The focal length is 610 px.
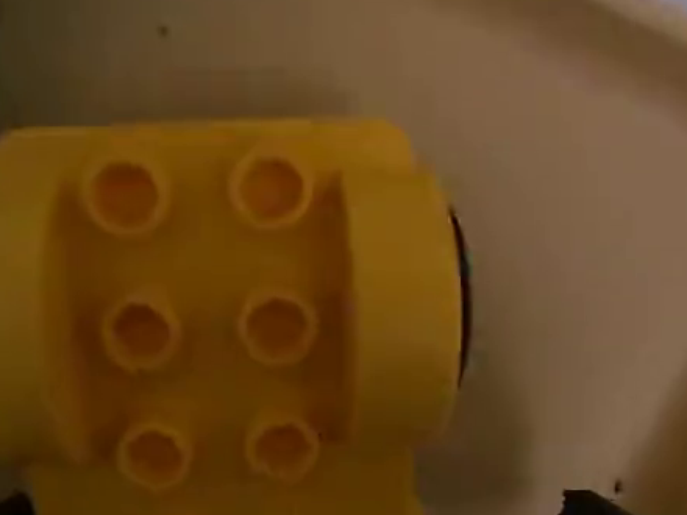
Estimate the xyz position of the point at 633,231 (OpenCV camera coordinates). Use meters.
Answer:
(0.045, -0.004, 0.099)

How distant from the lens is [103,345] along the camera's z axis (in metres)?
0.067

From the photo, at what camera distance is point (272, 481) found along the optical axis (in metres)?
0.074

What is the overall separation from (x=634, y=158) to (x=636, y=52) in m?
0.016

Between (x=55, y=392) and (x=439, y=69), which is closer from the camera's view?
(x=55, y=392)

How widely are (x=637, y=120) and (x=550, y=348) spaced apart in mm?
37

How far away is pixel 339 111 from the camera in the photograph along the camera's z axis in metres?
0.090

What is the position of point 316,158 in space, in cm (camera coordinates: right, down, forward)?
(-0.3, -1.1, 7.1)

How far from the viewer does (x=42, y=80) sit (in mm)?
85

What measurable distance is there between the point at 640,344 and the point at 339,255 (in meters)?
0.061

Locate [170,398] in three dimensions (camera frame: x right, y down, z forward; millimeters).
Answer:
(-21, 17, 71)

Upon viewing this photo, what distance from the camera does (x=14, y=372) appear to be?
0.061 meters

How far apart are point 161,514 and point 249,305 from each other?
3.0 cm

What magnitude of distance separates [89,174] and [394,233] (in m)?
0.034

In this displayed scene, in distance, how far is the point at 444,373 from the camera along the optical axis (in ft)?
0.222

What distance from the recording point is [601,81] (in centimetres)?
9.4

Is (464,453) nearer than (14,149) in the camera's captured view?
No

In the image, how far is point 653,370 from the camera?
0.104 meters

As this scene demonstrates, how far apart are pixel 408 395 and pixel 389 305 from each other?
0.011 metres

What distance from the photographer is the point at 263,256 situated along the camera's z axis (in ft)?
0.230
